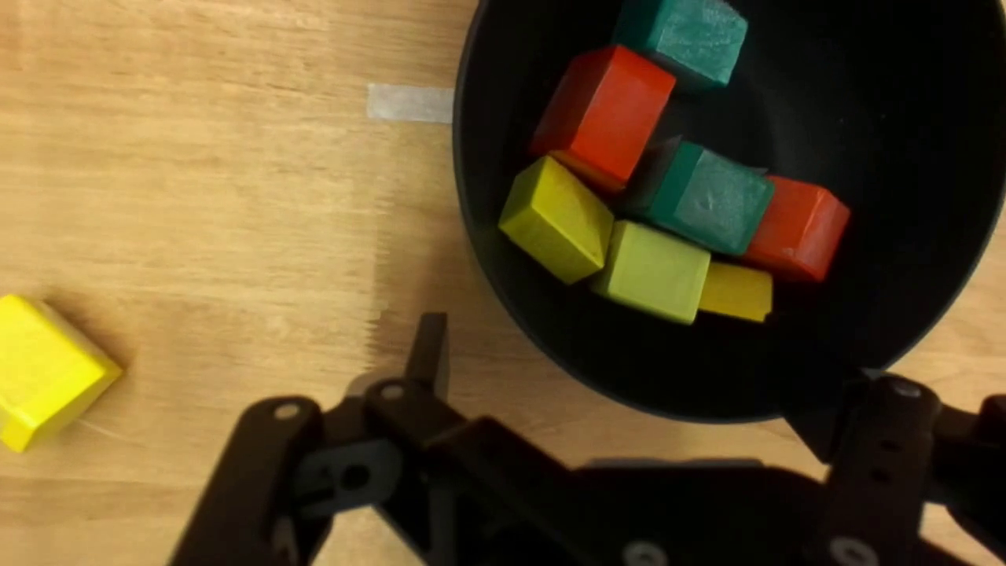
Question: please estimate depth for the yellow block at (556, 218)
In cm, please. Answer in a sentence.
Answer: Measured from the camera, the yellow block at (556, 218) is 19.3 centimeters away.

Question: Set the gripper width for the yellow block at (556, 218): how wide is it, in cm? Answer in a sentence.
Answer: The width across the yellow block at (556, 218) works out to 4.1 centimeters.

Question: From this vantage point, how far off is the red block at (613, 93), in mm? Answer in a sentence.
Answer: Measured from the camera, the red block at (613, 93) is 188 millimeters away.

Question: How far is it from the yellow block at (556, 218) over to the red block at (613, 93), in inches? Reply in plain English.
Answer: Straight-line distance, the yellow block at (556, 218) to the red block at (613, 93): 1.8 inches.

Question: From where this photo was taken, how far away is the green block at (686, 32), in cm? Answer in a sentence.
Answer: The green block at (686, 32) appears at a camera distance of 18.9 centimeters.

